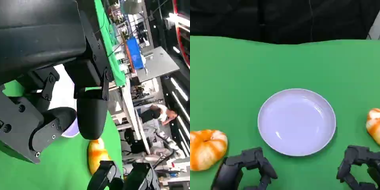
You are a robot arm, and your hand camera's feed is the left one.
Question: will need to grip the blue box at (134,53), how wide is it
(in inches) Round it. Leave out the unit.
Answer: 3

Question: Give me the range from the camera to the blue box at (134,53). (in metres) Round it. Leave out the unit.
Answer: 1.17

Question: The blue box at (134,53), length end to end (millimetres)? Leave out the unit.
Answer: 251

